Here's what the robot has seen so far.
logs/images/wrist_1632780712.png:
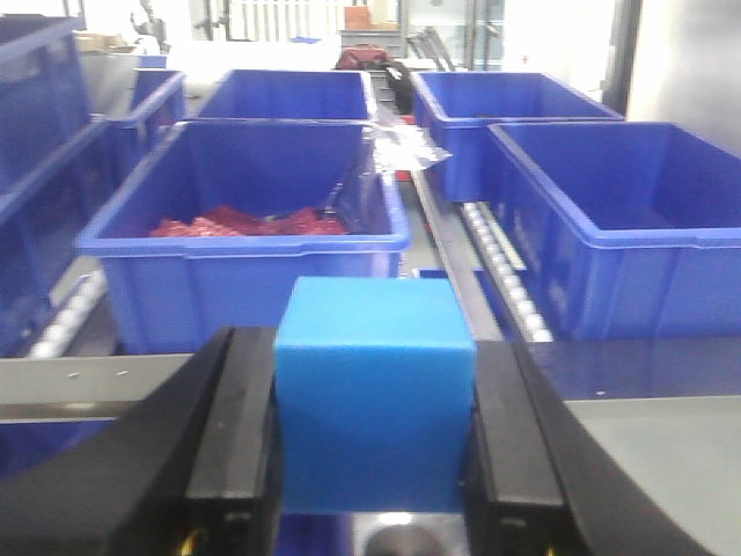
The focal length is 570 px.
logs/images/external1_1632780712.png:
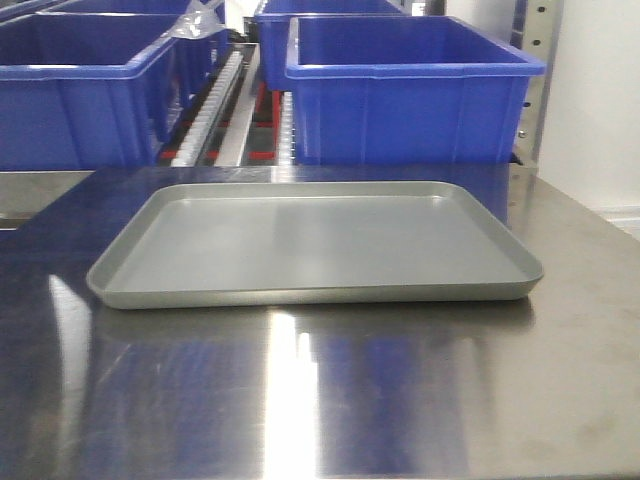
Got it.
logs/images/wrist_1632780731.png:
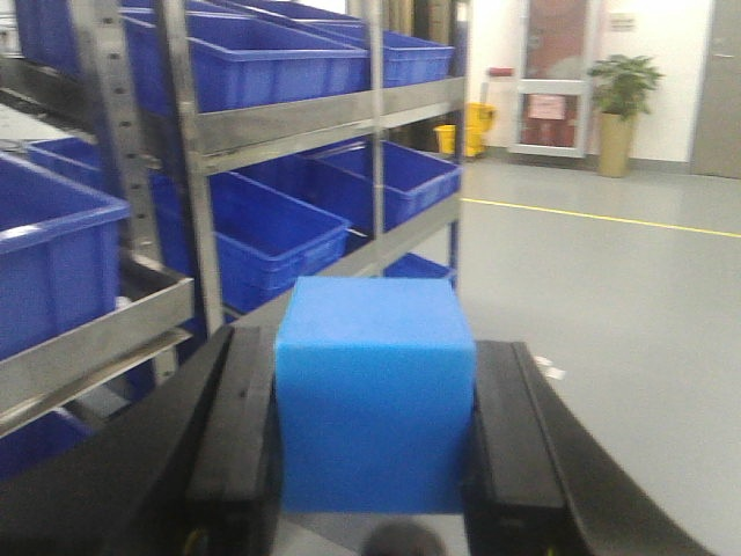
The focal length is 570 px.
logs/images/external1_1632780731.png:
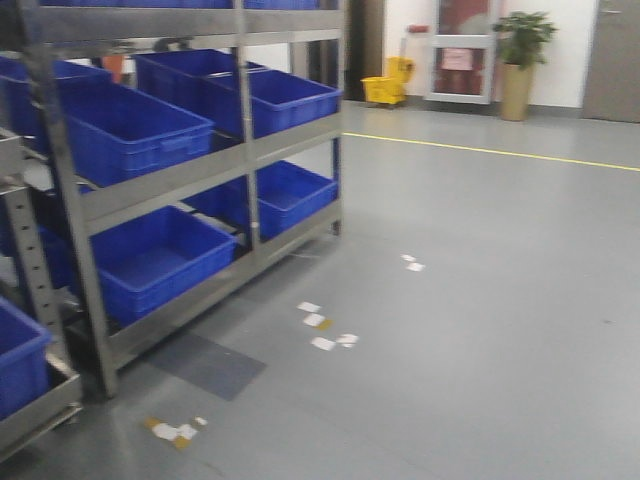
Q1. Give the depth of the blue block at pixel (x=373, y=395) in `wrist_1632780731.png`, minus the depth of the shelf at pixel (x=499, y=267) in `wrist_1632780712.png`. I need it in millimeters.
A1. -809 millimetres

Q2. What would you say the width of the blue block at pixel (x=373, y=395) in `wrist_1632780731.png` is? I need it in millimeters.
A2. 33 millimetres

